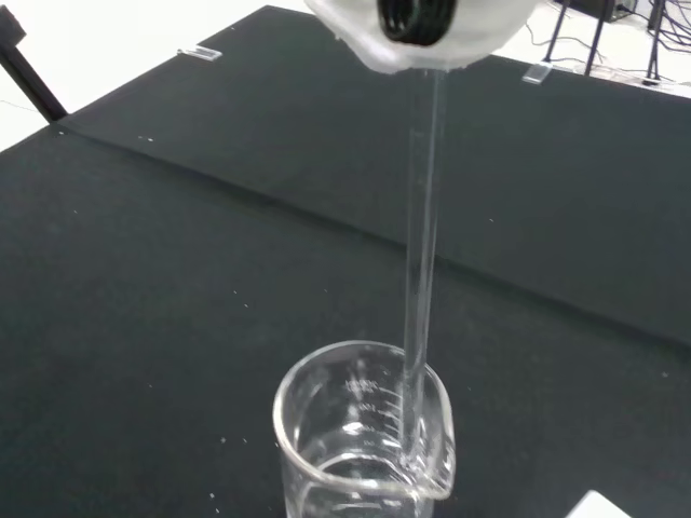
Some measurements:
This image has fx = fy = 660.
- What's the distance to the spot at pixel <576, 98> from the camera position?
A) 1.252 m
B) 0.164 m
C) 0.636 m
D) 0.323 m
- C)
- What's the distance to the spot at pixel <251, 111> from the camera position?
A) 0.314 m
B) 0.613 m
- B)
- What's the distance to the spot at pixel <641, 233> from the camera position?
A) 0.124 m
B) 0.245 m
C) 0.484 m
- C)
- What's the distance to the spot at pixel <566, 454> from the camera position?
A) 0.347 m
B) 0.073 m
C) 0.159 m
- A)
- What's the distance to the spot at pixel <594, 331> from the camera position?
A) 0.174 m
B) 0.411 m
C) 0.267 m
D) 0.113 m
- B)
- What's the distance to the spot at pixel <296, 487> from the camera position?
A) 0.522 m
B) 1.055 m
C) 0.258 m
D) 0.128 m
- C)
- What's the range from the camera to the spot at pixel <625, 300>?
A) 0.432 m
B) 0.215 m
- A)
